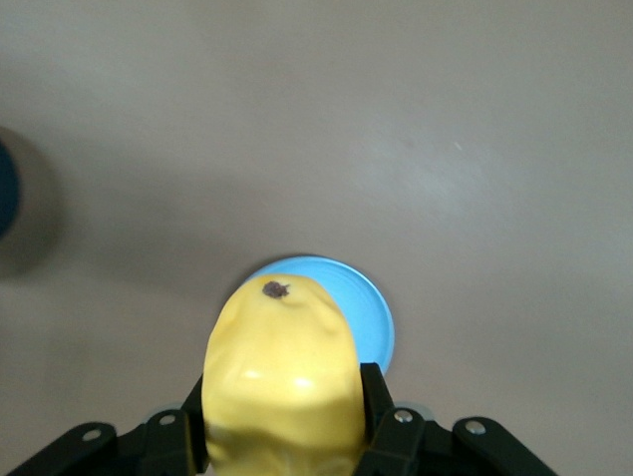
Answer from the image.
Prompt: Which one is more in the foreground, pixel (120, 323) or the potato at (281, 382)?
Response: potato at (281, 382)

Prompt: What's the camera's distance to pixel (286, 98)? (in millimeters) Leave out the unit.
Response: 423

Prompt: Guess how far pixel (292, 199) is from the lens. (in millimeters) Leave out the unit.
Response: 442

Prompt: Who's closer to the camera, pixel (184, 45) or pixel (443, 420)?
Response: pixel (184, 45)

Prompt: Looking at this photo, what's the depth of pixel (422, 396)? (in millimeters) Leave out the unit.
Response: 490

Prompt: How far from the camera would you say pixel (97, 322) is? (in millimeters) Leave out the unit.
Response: 456

